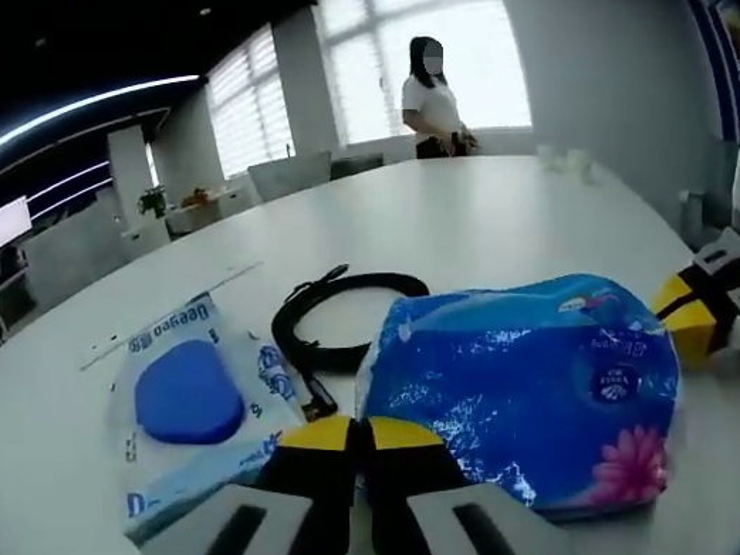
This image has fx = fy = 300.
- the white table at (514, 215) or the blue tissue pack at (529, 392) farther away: white table
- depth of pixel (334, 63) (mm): 2168
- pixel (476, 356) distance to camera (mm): 102
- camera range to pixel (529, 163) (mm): 892
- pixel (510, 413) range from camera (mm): 92
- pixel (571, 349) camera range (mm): 98
